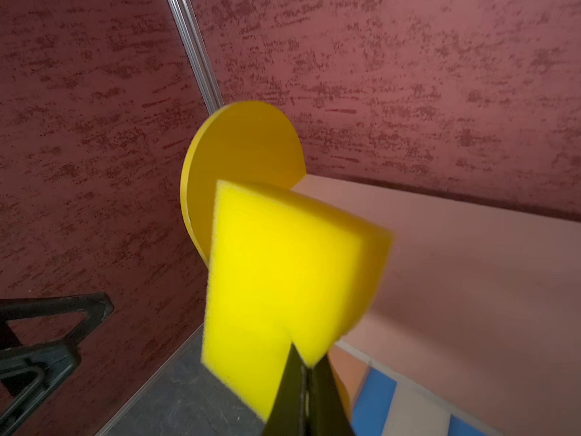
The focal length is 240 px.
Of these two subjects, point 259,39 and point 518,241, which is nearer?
point 518,241

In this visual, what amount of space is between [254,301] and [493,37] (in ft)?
1.201

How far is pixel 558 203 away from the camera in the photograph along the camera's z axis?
30.4cm

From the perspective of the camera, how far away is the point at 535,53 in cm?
24.7

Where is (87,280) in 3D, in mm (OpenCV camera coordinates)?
(-417, 120, 530)

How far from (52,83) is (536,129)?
0.721 meters

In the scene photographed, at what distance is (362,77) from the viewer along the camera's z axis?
375 mm

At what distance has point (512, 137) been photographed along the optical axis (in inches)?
11.73

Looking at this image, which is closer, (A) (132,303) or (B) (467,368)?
(B) (467,368)

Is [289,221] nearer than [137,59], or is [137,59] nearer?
[289,221]

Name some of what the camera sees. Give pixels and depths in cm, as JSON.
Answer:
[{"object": "yellow sponge", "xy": [281, 272], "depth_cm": 8.8}]

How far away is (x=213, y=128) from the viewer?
0.252 metres

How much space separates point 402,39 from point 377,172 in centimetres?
19.7

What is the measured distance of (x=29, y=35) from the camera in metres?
0.397

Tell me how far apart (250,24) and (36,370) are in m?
0.528

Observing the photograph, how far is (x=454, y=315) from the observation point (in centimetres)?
18.1

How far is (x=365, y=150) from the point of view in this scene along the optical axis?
0.442m

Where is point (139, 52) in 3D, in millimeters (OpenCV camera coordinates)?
(-306, -316, 507)
